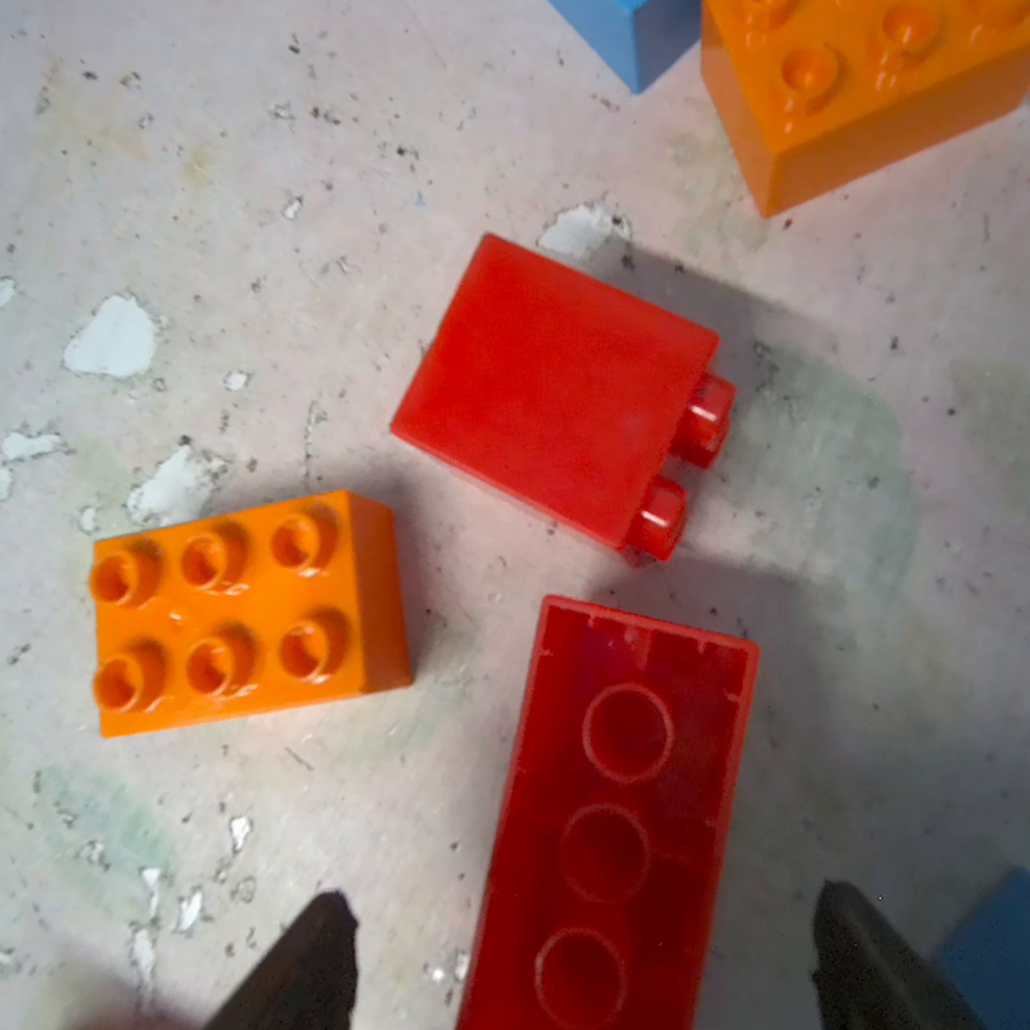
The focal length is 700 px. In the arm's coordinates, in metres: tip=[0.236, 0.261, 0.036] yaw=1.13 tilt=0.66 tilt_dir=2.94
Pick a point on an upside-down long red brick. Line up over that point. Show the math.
Upside-down long red brick: pixel (607, 821)
Spot straight below the gripper: (577, 904)
Gap right in the image: about 0.004 m
Gap up in the image: about 0.011 m
Image right, in the arm's axes = (cos(yaw), sin(yaw)) = (cos(1.13), sin(1.13)) = (0.427, 0.904)
Image up, in the arm's axes = (-sin(yaw), cos(yaw)) = (-0.904, 0.427)
Move = gap right * image right + gap up * image up = 0.004 * (0.427, 0.904) + 0.011 * (-0.904, 0.427) = (-0.008, 0.008) m
Goal = tip + move = (0.236, 0.261) + (-0.008, 0.008) = (0.228, 0.269) m
Distance to move = sqrt((-0.008)^2 + 0.008^2) = 0.011 m
Lined up to begin with (within 0.02 m)? 0.011 < 0.02, so yes
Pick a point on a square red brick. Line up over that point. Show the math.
Square red brick: pixel (553, 400)
Spot straight below the gripper: (577, 904)
Gap right in the image: about -0.001 m
Gap up in the image: about 0.066 m
Image right, in the arm's axes = (cos(yaw), sin(yaw)) = (cos(1.13), sin(1.13)) = (0.427, 0.904)
Image up, in the arm's axes = (-sin(yaw), cos(yaw)) = (-0.904, 0.427)
Move = gap right * image right + gap up * image up = -0.001 * (0.427, 0.904) + 0.066 * (-0.904, 0.427) = (-0.060, 0.027) m
Goal = tip + move = (0.236, 0.261) + (-0.060, 0.027) = (0.176, 0.288) m
Distance to move = sqrt((-0.060)^2 + 0.027^2) = 0.066 m
Lined up to begin with (within 0.02 m)? 0.066 >= 0.02, so no
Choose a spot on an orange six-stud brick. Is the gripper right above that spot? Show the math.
Orange six-stud brick: pixel (246, 608)
Spot straight below the gripper: (577, 904)
Gap right in the image: about -0.056 m
Gap up in the image: about 0.039 m
Image right, in the arm's axes = (cos(yaw), sin(yaw)) = (cos(1.13), sin(1.13)) = (0.427, 0.904)
Image up, in the arm's axes = (-sin(yaw), cos(yaw)) = (-0.904, 0.427)
Move = gap right * image right + gap up * image up = -0.056 * (0.427, 0.904) + 0.039 * (-0.904, 0.427) = (-0.059, -0.034) m
Goal = tip + move = (0.236, 0.261) + (-0.059, -0.034) = (0.177, 0.227) m
Distance to move = sqrt((-0.059)^2 + (-0.034)^2) = 0.068 m
Lined up (within 0.02 m)? 0.068 >= 0.02, so no
